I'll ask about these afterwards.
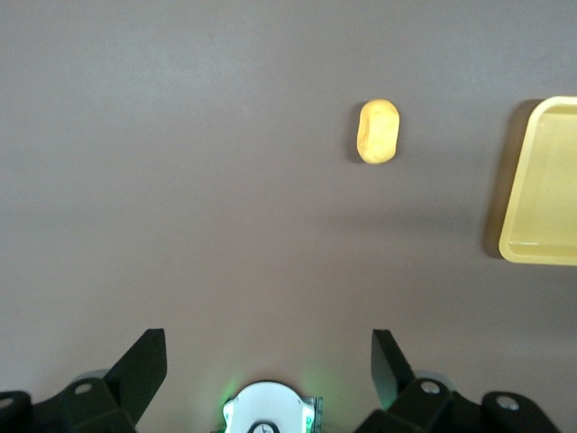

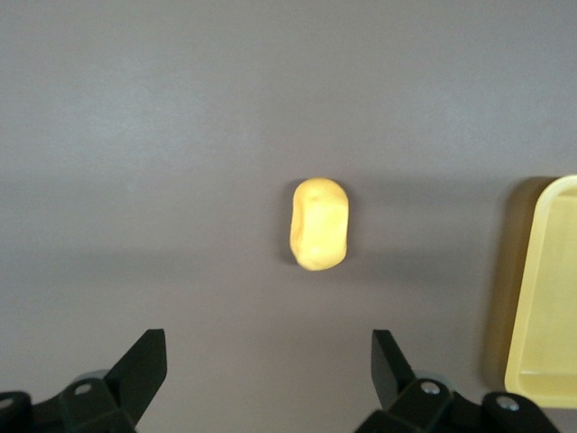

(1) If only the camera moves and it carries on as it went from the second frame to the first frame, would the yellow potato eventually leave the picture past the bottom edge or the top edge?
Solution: the top edge
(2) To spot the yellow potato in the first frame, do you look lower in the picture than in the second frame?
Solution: no
